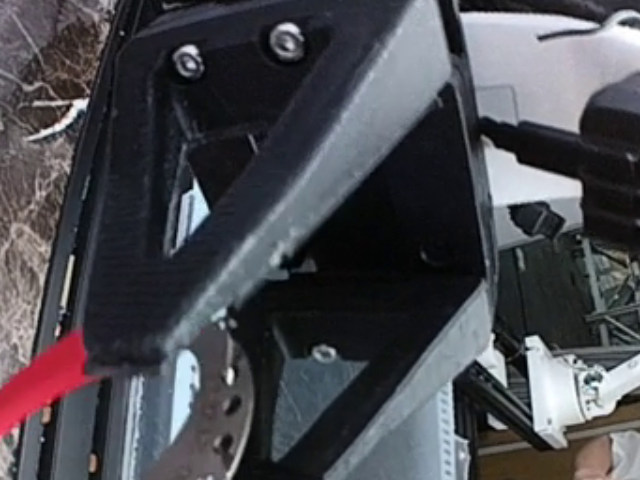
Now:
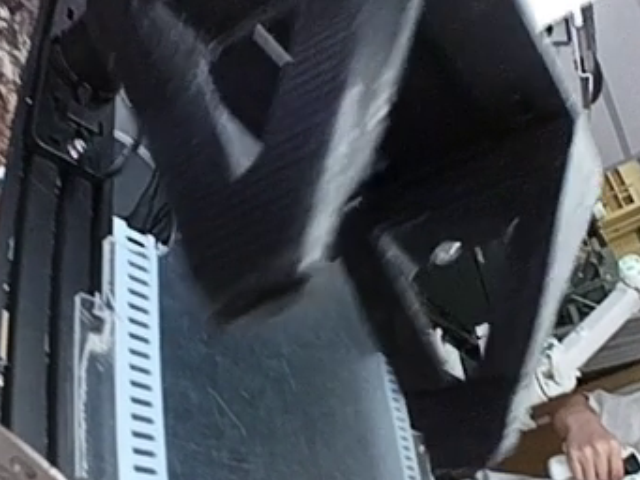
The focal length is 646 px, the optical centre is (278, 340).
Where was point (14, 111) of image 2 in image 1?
[105, 42]
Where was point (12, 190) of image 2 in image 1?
[94, 127]
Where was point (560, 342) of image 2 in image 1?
[607, 372]
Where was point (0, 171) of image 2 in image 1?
[84, 103]
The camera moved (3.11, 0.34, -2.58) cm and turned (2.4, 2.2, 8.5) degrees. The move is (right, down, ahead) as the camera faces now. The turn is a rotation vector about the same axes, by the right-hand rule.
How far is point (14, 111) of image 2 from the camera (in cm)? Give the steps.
In image 1: (105, 42)
Lens distortion: too large to triangulate
Estimated depth ≈ 38.5 cm
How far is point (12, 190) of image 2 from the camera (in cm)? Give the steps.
In image 1: (94, 127)
Lens distortion: too large to triangulate
Estimated depth ≈ 36.5 cm
